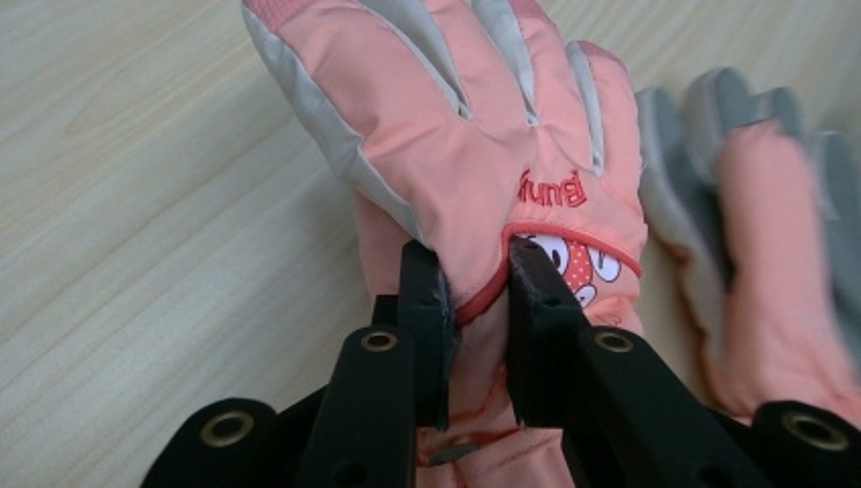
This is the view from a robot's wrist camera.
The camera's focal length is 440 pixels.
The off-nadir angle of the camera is 21 degrees.
